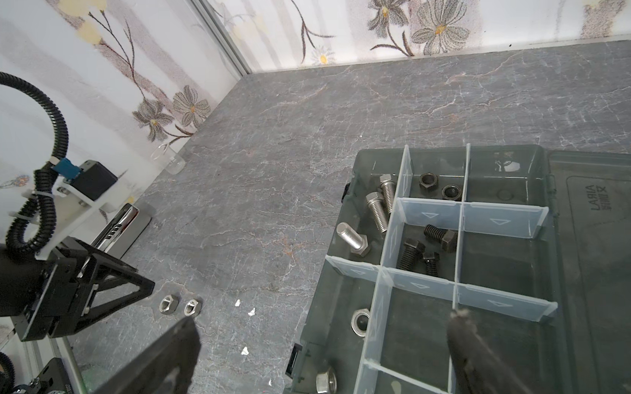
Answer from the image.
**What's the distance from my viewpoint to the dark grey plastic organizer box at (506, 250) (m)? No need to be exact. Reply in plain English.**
It's about 0.25 m away.

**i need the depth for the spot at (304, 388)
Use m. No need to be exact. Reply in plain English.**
It's roughly 0.24 m from the lens.

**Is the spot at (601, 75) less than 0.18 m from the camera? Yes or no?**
no

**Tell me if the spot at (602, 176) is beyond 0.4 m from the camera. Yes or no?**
no

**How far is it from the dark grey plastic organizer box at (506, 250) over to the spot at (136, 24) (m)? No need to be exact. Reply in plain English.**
approx 0.82 m

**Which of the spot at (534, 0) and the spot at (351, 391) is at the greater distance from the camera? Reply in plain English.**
The farther one is the spot at (534, 0).

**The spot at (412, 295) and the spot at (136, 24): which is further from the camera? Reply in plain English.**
The spot at (136, 24) lies farther out.

